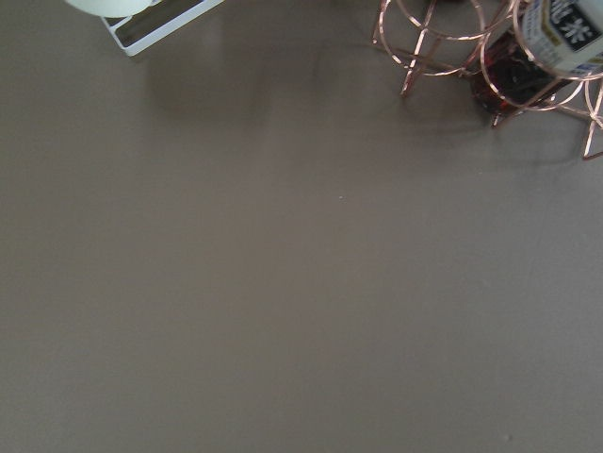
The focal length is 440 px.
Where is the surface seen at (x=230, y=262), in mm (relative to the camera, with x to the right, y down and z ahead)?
(-66, 31, 402)

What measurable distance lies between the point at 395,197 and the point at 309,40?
0.568 feet

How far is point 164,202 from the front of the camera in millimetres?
407

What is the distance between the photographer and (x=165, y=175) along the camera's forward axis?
41.0cm

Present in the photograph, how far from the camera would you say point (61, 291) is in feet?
1.310

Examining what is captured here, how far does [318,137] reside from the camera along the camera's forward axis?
0.413m

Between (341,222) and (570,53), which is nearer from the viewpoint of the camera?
(570,53)

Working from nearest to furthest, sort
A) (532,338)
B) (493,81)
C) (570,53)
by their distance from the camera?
(570,53) < (493,81) < (532,338)

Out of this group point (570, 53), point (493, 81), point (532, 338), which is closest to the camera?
point (570, 53)

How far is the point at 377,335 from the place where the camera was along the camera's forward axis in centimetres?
39.6

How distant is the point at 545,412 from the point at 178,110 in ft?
1.423

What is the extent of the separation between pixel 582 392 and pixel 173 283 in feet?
1.250

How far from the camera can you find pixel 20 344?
0.395 m

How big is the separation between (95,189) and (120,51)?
0.136 metres

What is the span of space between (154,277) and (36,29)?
27.0cm

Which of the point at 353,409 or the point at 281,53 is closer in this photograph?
the point at 353,409

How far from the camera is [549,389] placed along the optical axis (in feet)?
1.282

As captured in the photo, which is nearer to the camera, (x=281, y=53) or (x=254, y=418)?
(x=254, y=418)

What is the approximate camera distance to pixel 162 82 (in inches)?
16.49

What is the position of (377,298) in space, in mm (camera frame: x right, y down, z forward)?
(69, 63, 399)

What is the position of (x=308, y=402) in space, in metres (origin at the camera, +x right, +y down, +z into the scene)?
(0.006, 0.154, 0.390)

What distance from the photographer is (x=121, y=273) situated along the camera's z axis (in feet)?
1.316

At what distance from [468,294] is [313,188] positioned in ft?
0.565
